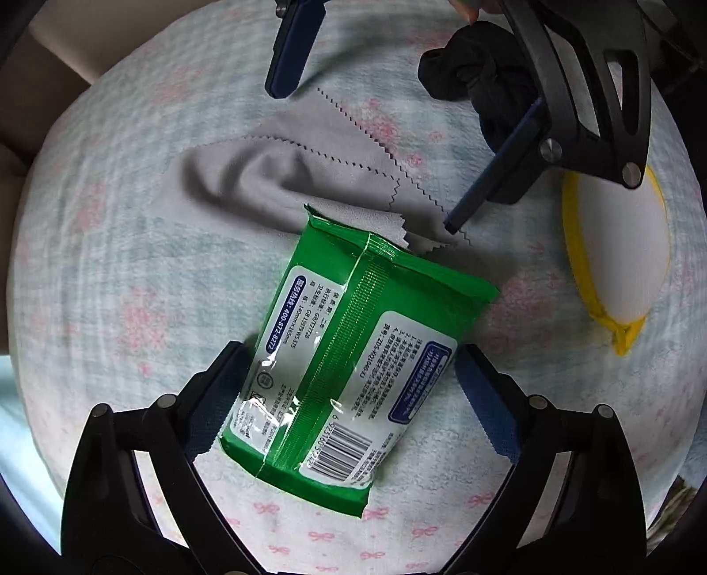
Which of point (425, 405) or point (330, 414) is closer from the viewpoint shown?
point (330, 414)

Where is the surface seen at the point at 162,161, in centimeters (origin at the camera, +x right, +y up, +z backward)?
(-11.3, 6.6, -12.2)

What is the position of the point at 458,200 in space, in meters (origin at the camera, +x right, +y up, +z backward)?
(0.046, 0.032, -0.110)

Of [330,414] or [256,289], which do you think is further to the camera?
[256,289]

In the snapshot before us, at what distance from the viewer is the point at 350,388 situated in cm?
8.4

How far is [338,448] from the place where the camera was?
0.083 metres

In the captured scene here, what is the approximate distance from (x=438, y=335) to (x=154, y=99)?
9.21 inches

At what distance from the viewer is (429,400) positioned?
4.14 inches

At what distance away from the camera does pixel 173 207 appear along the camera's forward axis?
117 mm

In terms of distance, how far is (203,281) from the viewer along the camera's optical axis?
11.3cm

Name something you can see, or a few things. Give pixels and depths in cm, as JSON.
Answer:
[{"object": "grey cloth", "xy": [283, 185], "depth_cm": 11.4}]

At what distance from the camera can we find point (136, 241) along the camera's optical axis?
118mm

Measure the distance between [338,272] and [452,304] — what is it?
0.129 feet

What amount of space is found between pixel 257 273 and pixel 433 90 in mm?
122

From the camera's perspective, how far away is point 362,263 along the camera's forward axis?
88mm

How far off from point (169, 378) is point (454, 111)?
20.2 centimetres

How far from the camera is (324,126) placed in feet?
0.385
